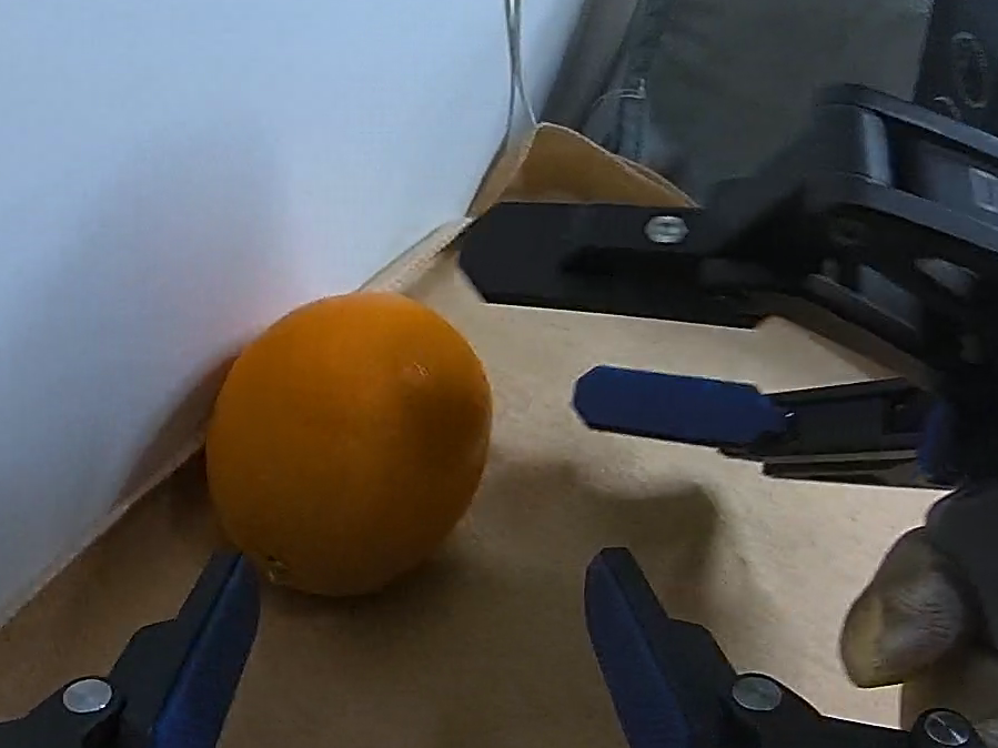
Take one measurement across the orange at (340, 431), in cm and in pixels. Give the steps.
Physical span ≈ 6.0 cm
Edges: (250, 344), (448, 535)
Span in the image = √((448 − 250)² + (535 − 344)²) = 275 px
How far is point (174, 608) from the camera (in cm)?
14.0
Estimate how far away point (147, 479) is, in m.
0.148
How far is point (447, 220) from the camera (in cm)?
26.6
